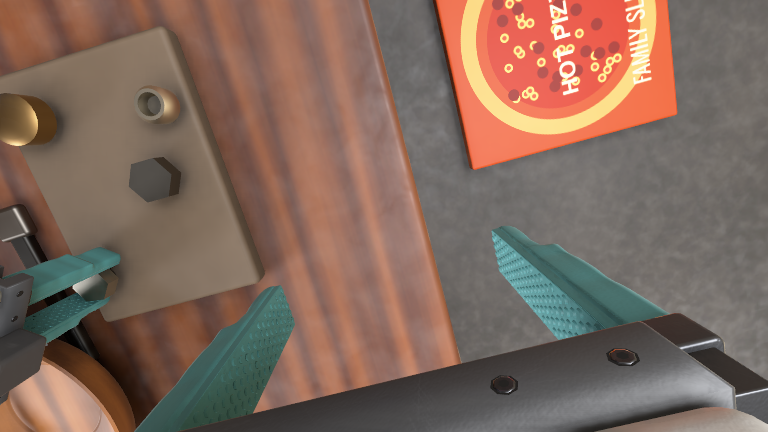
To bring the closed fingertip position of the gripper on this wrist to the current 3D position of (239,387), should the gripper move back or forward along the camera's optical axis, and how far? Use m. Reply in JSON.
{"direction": "back", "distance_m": 0.059}

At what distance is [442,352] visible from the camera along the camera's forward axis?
0.415 meters

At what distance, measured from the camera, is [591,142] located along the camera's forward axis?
1105mm

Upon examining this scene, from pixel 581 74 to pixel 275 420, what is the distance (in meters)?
1.201

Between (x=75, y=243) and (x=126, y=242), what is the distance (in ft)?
0.172

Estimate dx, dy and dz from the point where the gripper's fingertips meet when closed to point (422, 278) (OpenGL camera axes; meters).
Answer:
(0.040, -0.038, -0.212)

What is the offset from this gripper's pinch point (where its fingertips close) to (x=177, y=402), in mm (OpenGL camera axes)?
(-63, -22, 80)

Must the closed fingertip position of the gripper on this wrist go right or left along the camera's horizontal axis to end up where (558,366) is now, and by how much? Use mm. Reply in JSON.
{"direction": "right", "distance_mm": 28}

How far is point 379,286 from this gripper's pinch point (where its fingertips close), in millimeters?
220

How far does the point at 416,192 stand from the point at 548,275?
0.266 m

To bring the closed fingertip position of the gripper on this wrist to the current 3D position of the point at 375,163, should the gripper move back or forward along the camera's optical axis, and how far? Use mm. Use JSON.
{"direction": "forward", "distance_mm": 184}

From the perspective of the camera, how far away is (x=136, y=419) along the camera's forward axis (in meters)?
0.437

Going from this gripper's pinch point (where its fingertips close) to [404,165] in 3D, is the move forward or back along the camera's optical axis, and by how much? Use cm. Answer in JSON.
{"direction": "forward", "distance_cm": 18.5}

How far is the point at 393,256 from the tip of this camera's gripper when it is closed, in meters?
0.207

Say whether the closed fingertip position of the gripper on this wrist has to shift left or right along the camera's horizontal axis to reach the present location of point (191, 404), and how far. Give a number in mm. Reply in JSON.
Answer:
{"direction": "left", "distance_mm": 59}

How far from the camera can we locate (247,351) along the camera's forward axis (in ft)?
0.442

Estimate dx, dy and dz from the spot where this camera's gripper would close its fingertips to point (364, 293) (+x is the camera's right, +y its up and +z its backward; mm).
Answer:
(-25, -55, -216)

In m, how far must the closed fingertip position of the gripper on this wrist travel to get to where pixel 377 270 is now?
0.212

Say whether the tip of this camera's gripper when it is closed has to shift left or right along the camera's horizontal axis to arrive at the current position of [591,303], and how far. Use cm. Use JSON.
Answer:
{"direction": "right", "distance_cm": 5.3}

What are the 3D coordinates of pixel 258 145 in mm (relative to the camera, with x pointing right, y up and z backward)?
(-129, 73, -363)
